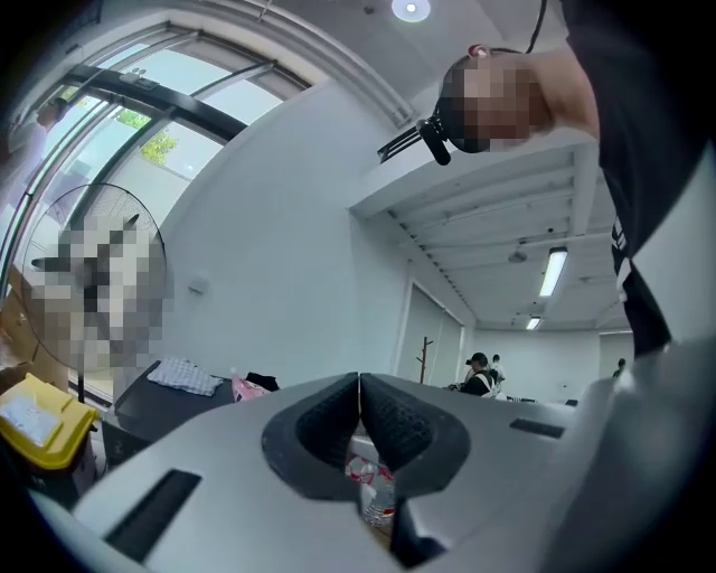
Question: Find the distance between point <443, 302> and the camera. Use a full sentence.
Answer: From where the picture was taken, point <443, 302> is about 330.4 centimetres away.

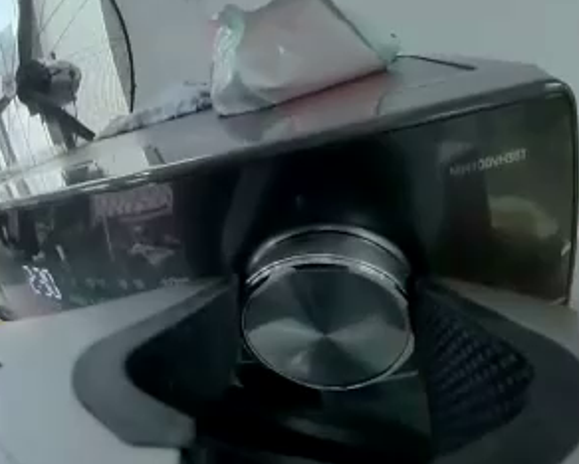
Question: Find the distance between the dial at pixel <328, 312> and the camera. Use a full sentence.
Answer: From where the picture was taken, the dial at pixel <328, 312> is about 9.3 centimetres away.

